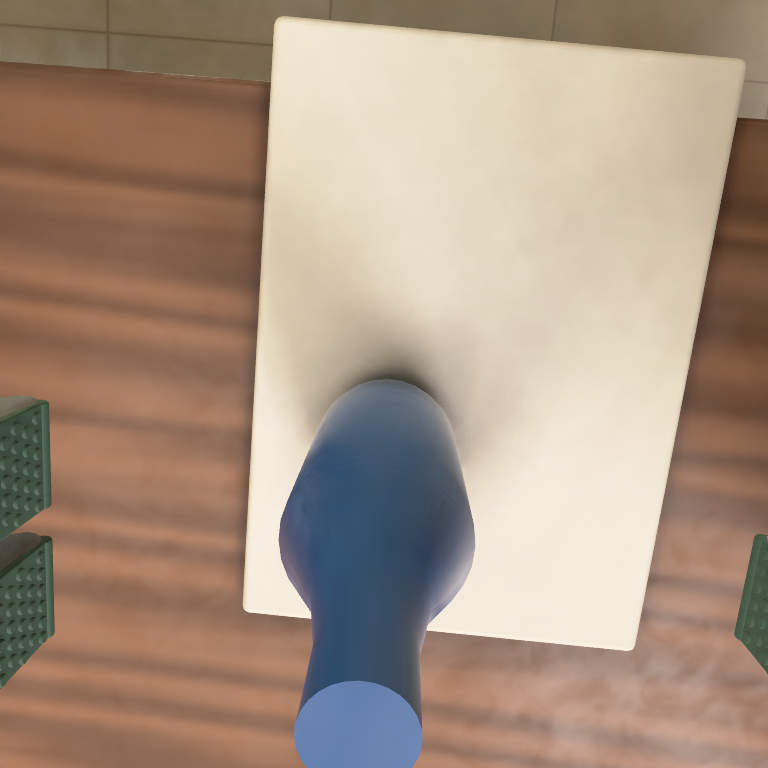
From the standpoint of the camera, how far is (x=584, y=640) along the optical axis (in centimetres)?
36.1

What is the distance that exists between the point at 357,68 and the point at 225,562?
0.804 ft

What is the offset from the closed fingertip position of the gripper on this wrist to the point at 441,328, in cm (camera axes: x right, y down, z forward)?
(2.4, -6.5, 15.7)

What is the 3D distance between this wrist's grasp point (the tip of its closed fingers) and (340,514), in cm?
3.8

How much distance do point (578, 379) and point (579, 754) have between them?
0.693 feet

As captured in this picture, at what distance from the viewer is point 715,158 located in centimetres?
30.8

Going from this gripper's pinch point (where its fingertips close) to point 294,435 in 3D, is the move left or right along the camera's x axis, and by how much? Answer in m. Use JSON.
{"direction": "left", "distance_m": 0.045}

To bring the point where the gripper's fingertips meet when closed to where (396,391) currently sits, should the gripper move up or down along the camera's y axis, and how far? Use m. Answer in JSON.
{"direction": "up", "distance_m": 0.037}

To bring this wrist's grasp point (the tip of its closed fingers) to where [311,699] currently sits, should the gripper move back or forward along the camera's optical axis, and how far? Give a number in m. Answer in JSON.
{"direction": "back", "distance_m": 0.027}

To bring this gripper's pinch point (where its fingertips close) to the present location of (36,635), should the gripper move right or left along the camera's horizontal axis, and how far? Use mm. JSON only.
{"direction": "left", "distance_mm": 84}

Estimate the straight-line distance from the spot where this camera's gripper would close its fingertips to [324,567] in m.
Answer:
0.03

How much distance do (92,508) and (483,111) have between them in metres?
0.27

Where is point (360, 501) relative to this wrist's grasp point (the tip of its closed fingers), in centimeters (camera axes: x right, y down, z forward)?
(-0.9, -0.6, 3.7)

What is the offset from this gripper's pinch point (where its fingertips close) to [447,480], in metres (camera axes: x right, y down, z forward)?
(0.018, -0.010, 0.056)

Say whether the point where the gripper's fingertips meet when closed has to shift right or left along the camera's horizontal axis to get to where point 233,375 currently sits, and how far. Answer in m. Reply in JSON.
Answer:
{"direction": "left", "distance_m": 0.075}

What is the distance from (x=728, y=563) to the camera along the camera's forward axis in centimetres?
36.2

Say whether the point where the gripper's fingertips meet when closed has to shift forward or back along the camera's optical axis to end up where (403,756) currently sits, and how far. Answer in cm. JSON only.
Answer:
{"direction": "back", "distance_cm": 2.5}

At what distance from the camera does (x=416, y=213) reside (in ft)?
1.04

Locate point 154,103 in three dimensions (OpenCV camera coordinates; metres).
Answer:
(-0.102, -0.125, 0.321)

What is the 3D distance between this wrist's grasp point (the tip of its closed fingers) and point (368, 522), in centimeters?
3.1
